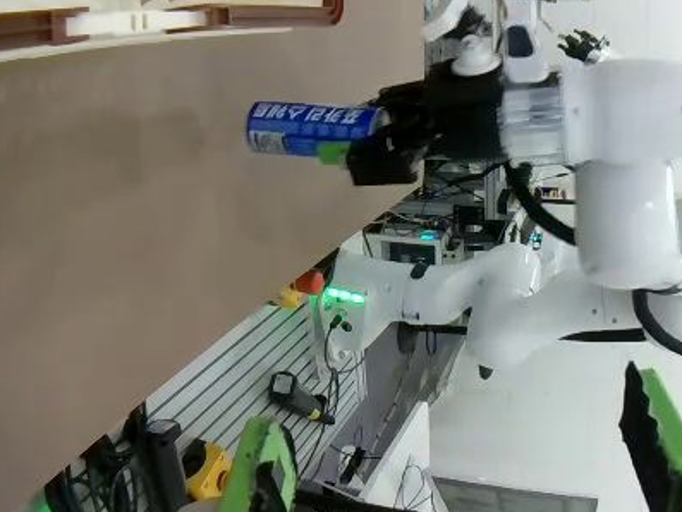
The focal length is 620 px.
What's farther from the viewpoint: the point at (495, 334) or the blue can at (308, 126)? the point at (495, 334)
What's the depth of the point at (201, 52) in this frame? ~58.3 centimetres
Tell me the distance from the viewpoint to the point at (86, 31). ~21.5 centimetres
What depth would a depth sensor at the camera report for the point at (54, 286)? ~45.8 centimetres
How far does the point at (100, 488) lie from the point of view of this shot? ~64.7 centimetres
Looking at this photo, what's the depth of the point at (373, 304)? ~114.5 centimetres
